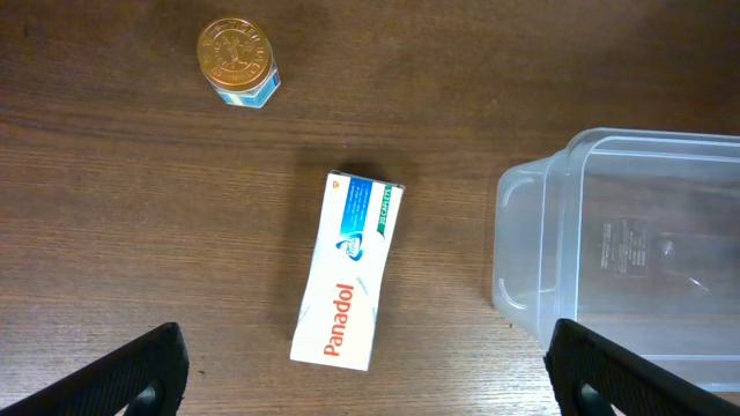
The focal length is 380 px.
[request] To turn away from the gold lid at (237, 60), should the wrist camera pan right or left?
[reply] right
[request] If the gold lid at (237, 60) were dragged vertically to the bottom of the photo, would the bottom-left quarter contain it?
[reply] yes
